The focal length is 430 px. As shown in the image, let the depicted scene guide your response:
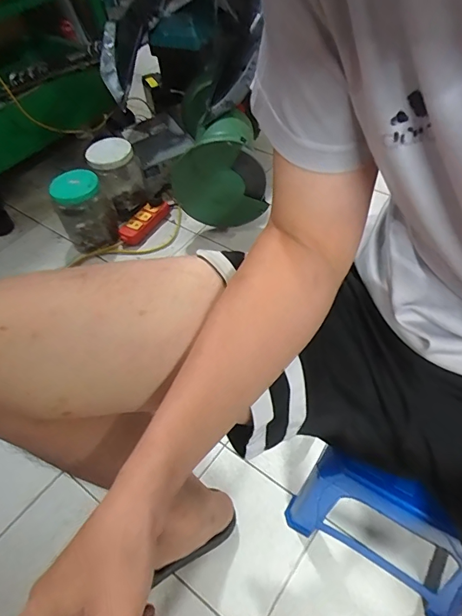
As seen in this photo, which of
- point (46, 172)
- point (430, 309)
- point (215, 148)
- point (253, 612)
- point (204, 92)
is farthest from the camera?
point (46, 172)

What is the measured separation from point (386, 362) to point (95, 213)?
32.80 inches

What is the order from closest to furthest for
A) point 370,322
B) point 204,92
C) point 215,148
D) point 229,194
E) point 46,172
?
point 370,322, point 215,148, point 229,194, point 204,92, point 46,172

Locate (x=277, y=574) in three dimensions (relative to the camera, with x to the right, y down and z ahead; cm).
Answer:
(6.9, 39.2, 63.8)

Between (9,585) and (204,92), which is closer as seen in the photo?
(9,585)

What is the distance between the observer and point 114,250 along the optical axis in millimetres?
1078

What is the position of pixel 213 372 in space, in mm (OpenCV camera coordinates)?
(-12, 45, 307)

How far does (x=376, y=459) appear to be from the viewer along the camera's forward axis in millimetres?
450

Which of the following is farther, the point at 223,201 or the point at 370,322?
the point at 223,201

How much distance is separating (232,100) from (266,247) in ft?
2.676

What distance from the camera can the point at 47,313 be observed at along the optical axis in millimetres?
319

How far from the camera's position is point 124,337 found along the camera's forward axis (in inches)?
13.21

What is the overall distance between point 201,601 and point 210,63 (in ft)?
3.967

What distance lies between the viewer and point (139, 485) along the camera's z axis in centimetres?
26.7

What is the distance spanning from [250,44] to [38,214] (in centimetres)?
75.0

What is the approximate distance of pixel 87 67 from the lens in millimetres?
1122

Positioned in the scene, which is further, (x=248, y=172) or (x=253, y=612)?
(x=248, y=172)

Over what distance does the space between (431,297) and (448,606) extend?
19.52 inches

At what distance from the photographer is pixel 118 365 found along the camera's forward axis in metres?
0.331

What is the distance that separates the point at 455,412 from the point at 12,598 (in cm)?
65.4

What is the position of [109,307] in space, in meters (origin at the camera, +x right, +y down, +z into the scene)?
(-0.095, -0.001, 0.338)

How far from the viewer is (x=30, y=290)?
329 millimetres

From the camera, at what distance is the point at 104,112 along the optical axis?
4.237 feet
